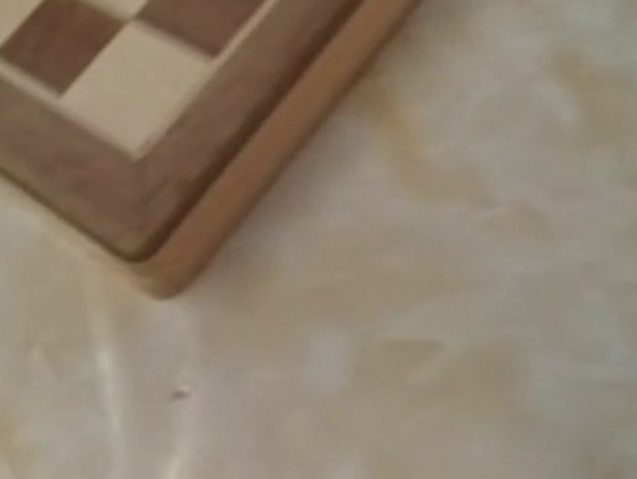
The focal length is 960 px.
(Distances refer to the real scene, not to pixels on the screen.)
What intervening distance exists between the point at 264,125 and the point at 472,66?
64 mm

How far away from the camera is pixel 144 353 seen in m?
0.24

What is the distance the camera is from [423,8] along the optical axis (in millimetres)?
279

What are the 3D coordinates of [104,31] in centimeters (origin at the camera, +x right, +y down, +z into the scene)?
(-6.0, -5.9, 26.3)

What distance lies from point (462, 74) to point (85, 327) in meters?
0.12

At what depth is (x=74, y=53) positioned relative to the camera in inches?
10.26

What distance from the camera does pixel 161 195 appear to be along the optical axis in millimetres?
233

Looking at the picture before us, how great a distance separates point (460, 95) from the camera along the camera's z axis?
26.2 centimetres

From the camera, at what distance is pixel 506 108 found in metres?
0.26

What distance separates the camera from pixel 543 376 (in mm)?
222

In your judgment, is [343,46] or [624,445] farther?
[343,46]

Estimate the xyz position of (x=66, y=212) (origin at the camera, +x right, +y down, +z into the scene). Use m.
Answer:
(-0.063, -0.007, 0.235)

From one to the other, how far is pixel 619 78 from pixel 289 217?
97 mm

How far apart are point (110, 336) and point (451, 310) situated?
88 mm

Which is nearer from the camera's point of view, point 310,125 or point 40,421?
point 40,421

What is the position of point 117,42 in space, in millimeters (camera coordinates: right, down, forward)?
(-55, -55, 260)

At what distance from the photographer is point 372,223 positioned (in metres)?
0.25

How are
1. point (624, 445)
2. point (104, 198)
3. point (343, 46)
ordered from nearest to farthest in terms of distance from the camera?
point (624, 445) → point (104, 198) → point (343, 46)

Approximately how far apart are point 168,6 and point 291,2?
3.5 cm

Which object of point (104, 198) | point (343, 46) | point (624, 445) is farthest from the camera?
point (343, 46)

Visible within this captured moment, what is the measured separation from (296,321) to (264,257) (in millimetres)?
21

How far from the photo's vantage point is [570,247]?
0.774 ft

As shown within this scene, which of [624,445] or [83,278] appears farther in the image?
[83,278]
